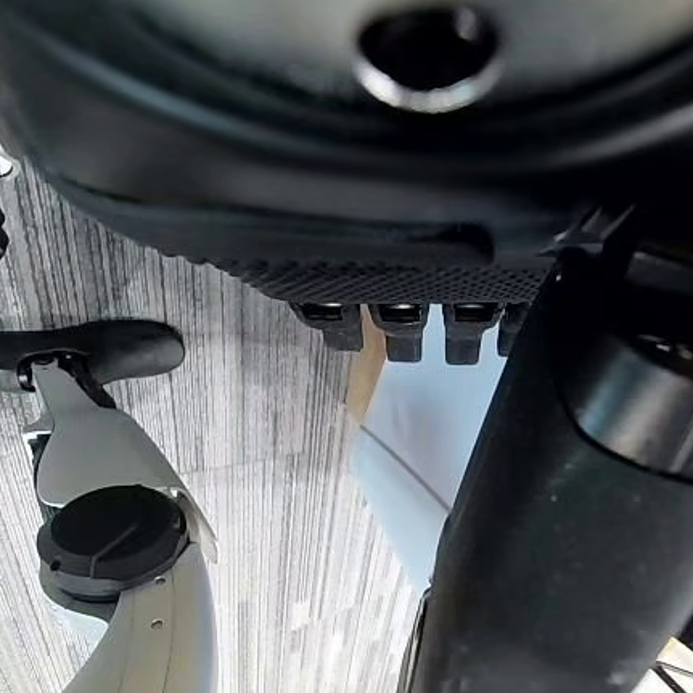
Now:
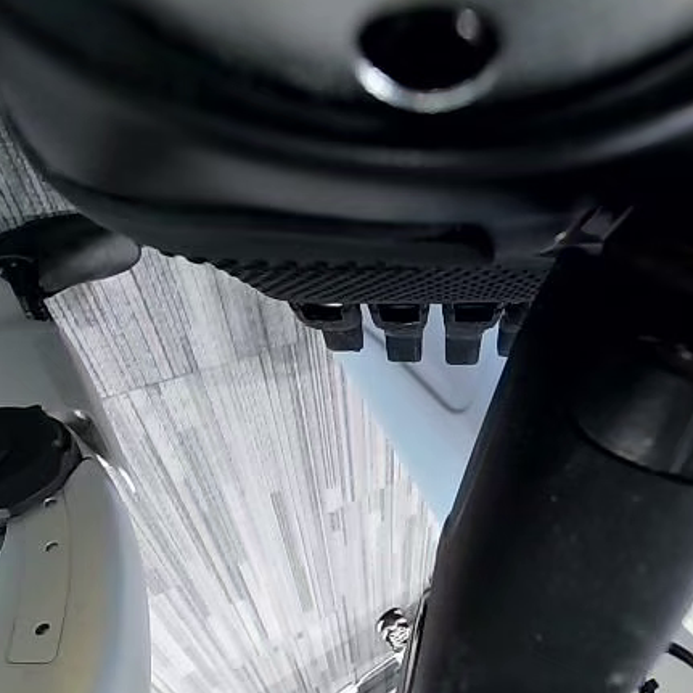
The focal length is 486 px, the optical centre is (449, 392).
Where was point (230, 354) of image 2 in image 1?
[237, 457]
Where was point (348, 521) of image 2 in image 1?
[308, 642]
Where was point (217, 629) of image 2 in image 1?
out of view
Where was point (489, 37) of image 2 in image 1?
on the gripper
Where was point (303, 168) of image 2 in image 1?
on the gripper
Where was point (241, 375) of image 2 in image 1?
[242, 478]
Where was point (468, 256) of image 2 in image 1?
on the gripper
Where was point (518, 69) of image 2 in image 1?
on the gripper
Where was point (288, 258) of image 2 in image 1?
on the gripper
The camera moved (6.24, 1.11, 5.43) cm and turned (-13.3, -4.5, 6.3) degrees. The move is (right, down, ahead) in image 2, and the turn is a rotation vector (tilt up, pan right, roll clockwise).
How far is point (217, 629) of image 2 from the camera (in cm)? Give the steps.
Match in image 1: out of view, so can't triangulate
Depth by eye ~ 107.6 cm
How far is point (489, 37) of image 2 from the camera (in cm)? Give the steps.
Match in image 1: it moves with the camera, so can't triangulate
Depth by eye ~ 4.0 cm
